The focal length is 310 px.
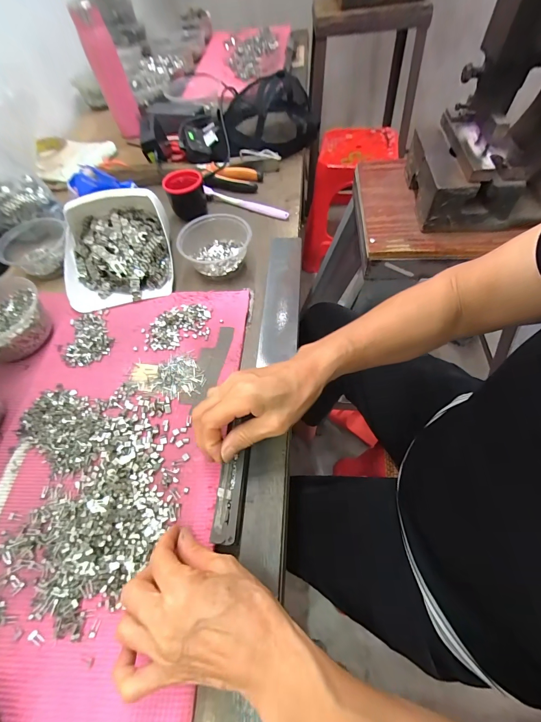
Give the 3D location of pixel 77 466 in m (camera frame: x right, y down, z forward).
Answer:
(-0.204, 0.111, 0.329)

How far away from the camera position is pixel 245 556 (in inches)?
11.39

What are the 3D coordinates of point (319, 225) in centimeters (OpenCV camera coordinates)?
(20.2, -55.4, 127.8)

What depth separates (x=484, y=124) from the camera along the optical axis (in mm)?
476

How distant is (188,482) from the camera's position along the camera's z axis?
1.032 feet

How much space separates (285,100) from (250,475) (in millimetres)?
759

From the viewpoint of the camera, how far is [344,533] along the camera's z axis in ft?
1.689

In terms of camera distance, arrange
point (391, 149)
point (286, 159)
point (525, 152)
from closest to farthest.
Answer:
point (525, 152), point (286, 159), point (391, 149)

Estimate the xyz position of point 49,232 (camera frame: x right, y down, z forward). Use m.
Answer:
(-0.386, -0.225, 0.546)

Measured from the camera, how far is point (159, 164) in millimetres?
600

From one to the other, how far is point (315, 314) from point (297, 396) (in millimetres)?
386

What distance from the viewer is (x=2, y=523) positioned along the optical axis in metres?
0.309

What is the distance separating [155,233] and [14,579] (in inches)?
17.67

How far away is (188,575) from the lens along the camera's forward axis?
0.722ft

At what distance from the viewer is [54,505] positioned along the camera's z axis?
311 millimetres

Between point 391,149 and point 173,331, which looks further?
point 391,149

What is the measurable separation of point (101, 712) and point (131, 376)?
29.1cm

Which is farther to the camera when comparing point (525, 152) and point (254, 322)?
point (525, 152)

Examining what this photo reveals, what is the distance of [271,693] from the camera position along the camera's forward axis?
0.195 metres

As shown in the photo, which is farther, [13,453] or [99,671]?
[13,453]

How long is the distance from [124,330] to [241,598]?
1.122 feet

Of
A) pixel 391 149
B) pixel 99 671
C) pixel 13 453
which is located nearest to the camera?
pixel 99 671

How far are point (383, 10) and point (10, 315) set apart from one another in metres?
1.613
